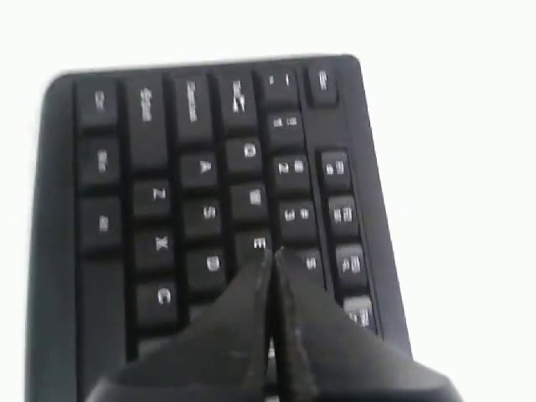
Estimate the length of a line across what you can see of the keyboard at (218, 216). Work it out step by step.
Real size ≈ 14.2 cm
Opposite edges: (31, 243), (381, 193)
Size in the image = sqrt((381 - 31)^2 + (243 - 193)^2) = 354 px
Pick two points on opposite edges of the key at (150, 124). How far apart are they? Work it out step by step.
Real size ≈ 1.5 cm
Opposite edges: (127, 126), (164, 123)
Size in the image = sqrt((164 - 127)^2 + (126 - 123)^2) = 37 px
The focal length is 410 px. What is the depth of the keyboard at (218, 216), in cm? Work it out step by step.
Distance from the camera = focal length * real size / size in the image = 410 * 14.2 / 354 = 16.4 cm
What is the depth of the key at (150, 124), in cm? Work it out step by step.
Distance from the camera = focal length * real size / size in the image = 410 * 1.5 / 37 = 16.6 cm
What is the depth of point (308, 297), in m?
0.09
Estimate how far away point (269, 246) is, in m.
0.16
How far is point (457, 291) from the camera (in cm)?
18.7
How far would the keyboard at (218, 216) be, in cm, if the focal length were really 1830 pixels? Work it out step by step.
Distance from the camera = focal length * real size / size in the image = 1830 * 14.2 / 354 = 73.4 cm
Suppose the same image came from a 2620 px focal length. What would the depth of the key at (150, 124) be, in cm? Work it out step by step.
Distance from the camera = focal length * real size / size in the image = 2620 * 1.5 / 37 = 106.2 cm
